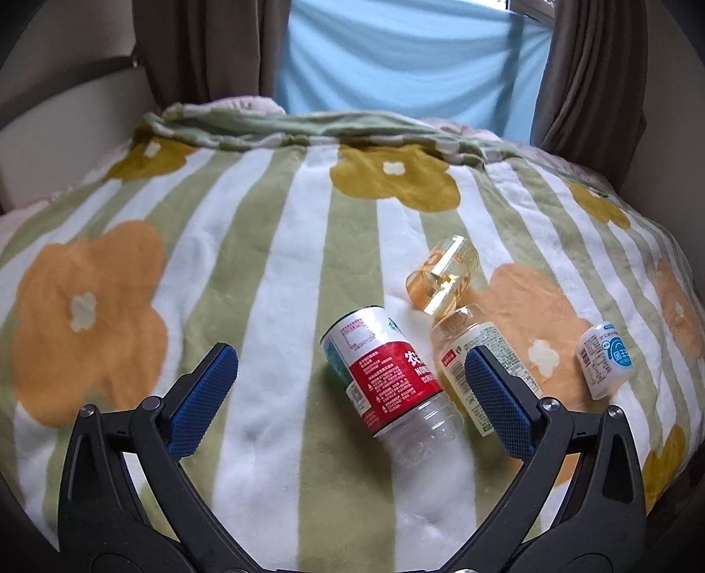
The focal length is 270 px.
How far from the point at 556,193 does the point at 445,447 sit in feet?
1.869

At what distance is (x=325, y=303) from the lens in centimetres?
27.5

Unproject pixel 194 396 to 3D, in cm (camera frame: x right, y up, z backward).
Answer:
(-5.1, -4.0, -6.9)

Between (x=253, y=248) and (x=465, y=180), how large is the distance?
15.98 inches

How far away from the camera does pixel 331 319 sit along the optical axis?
0.262 metres

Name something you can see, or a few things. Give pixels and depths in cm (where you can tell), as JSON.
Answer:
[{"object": "pale-label bottle", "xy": [482, 336], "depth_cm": 19.0}, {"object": "amber cup", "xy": [443, 276], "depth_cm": 24.9}, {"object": "red-label bottle", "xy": [383, 379], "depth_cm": 16.5}, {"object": "striped flower blanket", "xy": [264, 273], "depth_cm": 29.4}, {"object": "small white cup", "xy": [603, 362]}]

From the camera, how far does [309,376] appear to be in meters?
0.218

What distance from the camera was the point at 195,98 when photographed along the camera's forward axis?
2.193 ft

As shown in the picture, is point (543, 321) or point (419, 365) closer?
point (419, 365)

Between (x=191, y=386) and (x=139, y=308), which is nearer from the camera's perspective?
(x=191, y=386)

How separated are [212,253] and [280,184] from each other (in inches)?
6.87

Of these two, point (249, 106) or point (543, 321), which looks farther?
point (249, 106)

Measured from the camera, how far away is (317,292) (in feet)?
0.934

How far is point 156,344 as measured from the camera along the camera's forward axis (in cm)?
21.2

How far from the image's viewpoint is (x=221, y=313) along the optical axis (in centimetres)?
25.2

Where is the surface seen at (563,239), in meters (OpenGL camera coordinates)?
(0.382, 0.060, -0.380)

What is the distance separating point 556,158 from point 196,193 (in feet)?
3.706

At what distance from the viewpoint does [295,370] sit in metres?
0.221
